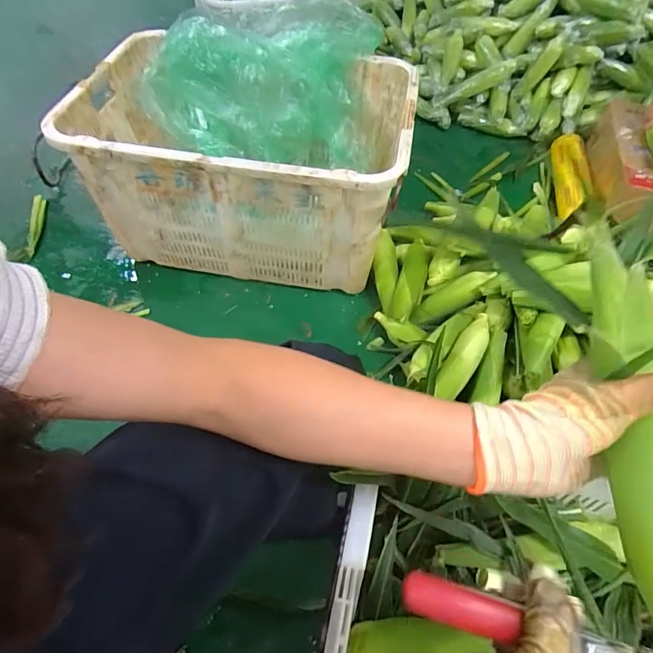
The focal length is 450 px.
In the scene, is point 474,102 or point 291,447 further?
point 474,102

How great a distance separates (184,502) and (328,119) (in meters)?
0.887

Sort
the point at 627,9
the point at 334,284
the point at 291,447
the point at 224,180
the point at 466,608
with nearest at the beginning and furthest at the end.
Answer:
1. the point at 466,608
2. the point at 291,447
3. the point at 224,180
4. the point at 334,284
5. the point at 627,9

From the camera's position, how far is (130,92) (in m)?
1.071

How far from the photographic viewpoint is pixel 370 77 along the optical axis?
1.031m

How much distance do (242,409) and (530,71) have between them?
1570 millimetres

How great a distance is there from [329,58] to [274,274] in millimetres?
491

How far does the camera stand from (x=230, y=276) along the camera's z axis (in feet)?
3.556

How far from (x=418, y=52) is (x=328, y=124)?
0.866 meters

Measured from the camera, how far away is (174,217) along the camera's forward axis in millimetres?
924

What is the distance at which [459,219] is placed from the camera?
1.177 m

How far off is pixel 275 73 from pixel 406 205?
51.8 cm

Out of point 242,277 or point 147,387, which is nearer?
point 147,387

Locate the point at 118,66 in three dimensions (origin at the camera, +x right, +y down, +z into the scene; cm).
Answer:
(-44.8, -56.1, 95.6)

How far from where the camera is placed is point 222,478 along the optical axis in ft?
1.229

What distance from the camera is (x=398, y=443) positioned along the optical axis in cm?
30.8

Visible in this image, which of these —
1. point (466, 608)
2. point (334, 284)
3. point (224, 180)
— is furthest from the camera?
point (334, 284)

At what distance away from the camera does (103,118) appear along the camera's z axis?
36.62 inches

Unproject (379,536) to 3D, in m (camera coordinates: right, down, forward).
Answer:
(0.060, 0.235, 0.509)

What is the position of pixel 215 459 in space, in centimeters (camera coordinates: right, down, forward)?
(-9.2, 10.9, 37.3)

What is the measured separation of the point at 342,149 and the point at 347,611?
36.60 inches

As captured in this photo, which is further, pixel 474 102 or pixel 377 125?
pixel 474 102

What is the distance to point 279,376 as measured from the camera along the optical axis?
324 mm
